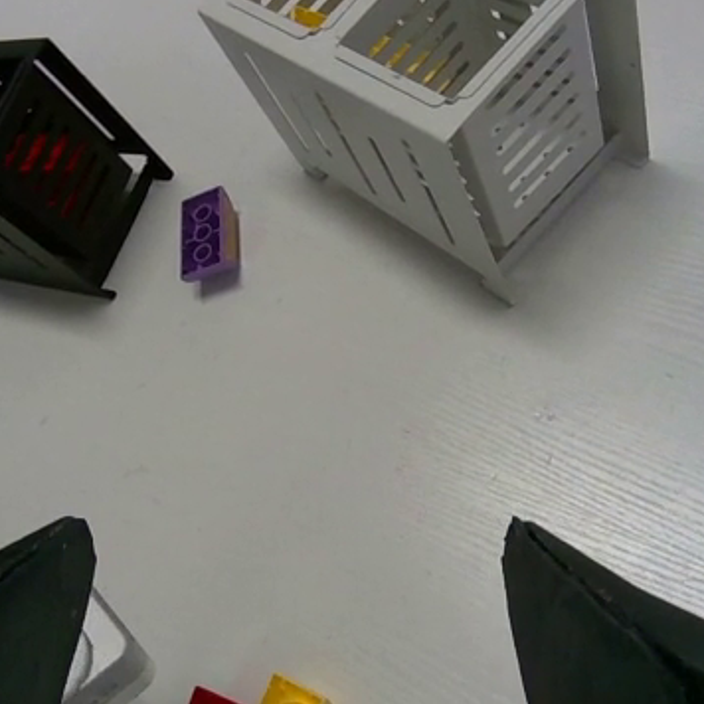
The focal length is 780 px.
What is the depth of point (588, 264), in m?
0.40
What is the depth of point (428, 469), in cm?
40.1
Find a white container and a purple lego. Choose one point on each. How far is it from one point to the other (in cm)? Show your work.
White container: at (463, 93), depth ≈ 30.6 cm
Purple lego: at (208, 220), depth ≈ 50.5 cm
Difference in the image plane ≈ 13.3 cm
Depth difference = 50.5 - 30.6 = 19.9 cm
Total distance = √(difference in the image plane² + depth difference²) = √(13.3² + 19.9²) = 23.9 cm
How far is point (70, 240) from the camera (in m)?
0.51
